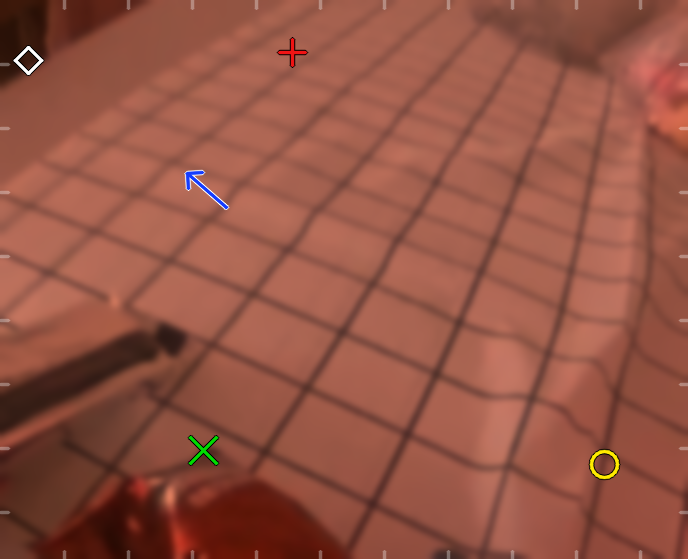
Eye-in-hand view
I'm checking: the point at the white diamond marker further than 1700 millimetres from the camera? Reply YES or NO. NO
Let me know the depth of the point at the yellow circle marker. 289 millimetres
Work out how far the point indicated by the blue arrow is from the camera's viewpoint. 402 millimetres
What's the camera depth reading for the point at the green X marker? 261 millimetres
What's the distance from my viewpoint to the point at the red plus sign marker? 554 millimetres
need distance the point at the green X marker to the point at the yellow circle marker 175 millimetres
